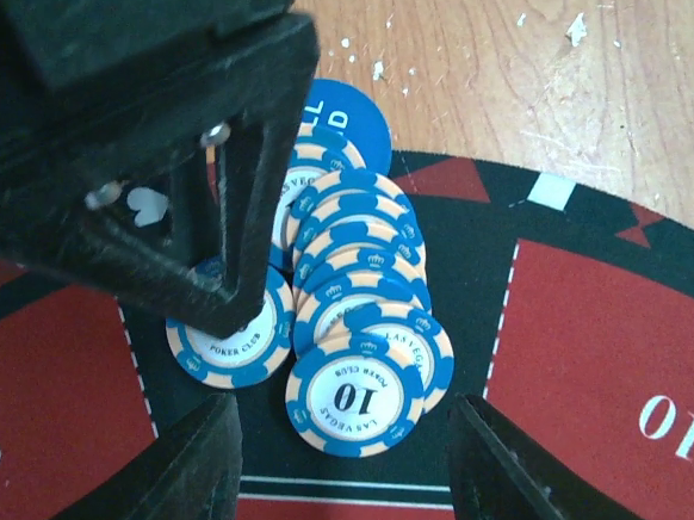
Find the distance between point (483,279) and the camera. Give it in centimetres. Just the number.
15.0

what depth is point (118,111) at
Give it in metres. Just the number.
0.063

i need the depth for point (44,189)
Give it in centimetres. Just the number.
6.3

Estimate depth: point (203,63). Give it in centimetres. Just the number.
6.9

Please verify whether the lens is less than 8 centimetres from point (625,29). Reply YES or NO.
NO

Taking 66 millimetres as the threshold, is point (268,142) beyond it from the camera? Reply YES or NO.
YES

